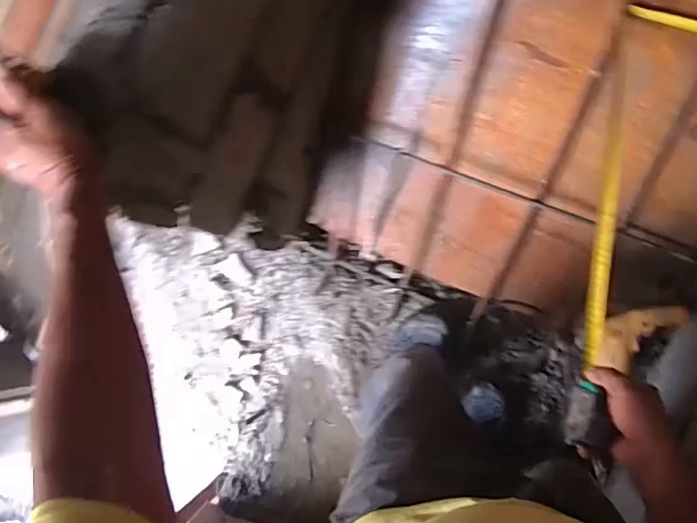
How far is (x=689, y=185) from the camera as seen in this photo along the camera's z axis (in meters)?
0.95

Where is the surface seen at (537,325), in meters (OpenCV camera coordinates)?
(0.425, 0.152, 1.312)

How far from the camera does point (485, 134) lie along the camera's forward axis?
1045mm

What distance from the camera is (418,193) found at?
1141mm

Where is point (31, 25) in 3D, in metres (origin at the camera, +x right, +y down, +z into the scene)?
(-1.363, -0.904, 2.092)

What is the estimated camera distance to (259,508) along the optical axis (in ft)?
5.12

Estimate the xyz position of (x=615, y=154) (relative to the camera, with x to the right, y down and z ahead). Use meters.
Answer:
(0.353, -0.138, 0.726)

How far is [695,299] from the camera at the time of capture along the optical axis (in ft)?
3.50

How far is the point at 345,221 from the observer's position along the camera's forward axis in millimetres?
1305

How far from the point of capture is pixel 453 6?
93.6cm

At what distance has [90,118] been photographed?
0.45 metres

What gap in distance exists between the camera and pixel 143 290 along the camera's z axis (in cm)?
197.1
